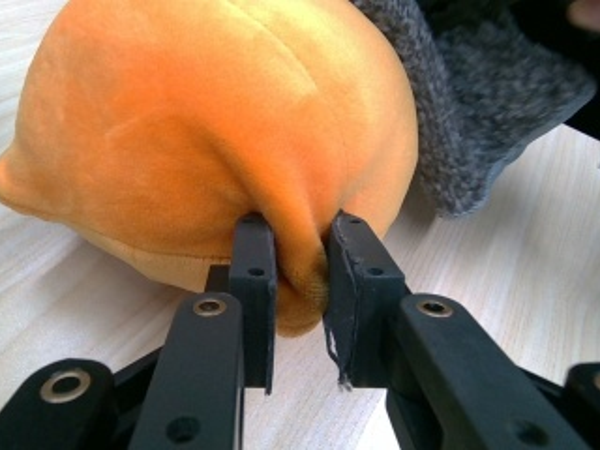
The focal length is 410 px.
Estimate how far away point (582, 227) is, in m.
0.240
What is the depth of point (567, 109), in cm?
15.9
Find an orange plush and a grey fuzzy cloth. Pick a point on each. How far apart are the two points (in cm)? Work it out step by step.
Orange plush: at (214, 109), depth ≈ 8.3 cm
Grey fuzzy cloth: at (501, 89), depth ≈ 16.1 cm
Offset across the image ≈ 10.9 cm
Depth offset = 16.1 − 8.3 = 7.8 cm
Straight-line distance = √(offset across the image² + depth offset²) = √(10.9² + 7.8²) = 13.4 cm
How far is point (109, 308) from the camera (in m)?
0.151
